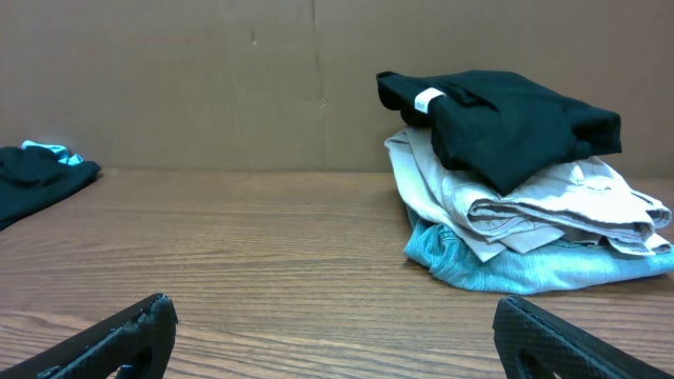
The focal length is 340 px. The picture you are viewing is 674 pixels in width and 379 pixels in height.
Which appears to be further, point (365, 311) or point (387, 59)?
point (387, 59)

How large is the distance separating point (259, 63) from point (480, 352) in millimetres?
510

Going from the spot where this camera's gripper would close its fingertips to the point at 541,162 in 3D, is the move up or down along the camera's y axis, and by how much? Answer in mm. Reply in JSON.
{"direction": "up", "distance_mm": 58}

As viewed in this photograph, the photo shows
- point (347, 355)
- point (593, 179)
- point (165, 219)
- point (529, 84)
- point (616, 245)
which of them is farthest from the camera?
point (165, 219)

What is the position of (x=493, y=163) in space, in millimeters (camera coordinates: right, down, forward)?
(149, -23, 318)

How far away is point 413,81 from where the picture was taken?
1.390 feet

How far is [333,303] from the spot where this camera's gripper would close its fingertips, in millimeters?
265

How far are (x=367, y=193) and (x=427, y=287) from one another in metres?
0.227

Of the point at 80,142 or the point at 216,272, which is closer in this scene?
the point at 216,272

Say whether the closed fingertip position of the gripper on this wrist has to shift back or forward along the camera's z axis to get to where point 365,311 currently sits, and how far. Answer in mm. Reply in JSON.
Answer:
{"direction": "forward", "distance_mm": 241}

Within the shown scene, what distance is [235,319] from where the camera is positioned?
0.332m

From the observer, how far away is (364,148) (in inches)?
24.65

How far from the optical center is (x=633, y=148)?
567mm

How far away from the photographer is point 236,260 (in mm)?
416

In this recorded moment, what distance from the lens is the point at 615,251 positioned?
1.091 feet

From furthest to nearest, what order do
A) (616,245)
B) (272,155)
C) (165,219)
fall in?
(272,155) → (165,219) → (616,245)

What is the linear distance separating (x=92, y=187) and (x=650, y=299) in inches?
32.46

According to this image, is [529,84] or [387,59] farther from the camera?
[387,59]

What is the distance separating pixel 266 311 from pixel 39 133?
0.691 meters

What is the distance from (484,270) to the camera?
350mm

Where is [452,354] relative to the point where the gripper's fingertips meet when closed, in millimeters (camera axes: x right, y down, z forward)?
(101, 106, 193)

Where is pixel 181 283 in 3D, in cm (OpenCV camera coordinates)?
(-17.1, 10.8, 38.2)

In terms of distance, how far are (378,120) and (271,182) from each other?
22.0 centimetres

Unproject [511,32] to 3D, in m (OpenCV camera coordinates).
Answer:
(0.264, -0.232, 0.503)

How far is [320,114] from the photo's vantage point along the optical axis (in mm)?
601

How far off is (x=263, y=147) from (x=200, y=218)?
7.65 inches

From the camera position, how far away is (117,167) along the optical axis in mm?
713
